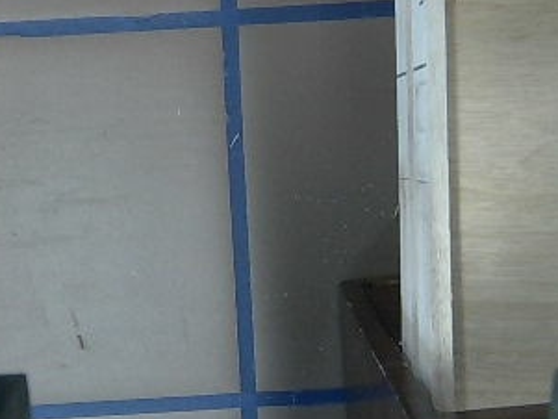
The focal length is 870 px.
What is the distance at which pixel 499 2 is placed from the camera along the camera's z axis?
403mm

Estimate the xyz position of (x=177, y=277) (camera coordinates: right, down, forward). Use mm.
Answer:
(-62, 41, 529)

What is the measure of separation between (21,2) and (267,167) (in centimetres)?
17.5

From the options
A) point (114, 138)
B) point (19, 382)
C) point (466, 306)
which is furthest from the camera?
point (114, 138)

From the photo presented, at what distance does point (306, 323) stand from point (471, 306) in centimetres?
15.0

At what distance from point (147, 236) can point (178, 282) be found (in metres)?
0.04

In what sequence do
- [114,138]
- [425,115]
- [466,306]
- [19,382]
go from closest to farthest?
1. [19,382]
2. [425,115]
3. [466,306]
4. [114,138]

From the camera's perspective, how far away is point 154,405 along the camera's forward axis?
1.779 feet

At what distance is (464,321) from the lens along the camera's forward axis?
411mm

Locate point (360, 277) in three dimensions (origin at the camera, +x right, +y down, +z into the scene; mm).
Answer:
(50, 41, 537)

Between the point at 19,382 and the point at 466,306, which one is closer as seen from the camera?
the point at 19,382

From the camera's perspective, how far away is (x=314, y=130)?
0.52 m

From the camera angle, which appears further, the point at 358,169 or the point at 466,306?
the point at 358,169

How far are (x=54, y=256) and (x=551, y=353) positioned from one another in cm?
28.6

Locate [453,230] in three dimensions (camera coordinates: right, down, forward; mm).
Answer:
(80, 10, 408)

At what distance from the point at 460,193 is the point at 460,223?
14 millimetres

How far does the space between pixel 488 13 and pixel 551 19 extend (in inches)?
1.16

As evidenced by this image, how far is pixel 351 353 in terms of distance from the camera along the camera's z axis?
0.49 meters

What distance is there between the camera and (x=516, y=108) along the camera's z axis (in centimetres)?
40.7

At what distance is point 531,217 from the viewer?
0.41m

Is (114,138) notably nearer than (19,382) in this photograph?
No

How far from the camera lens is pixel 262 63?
1.673ft

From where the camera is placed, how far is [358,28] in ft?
1.67
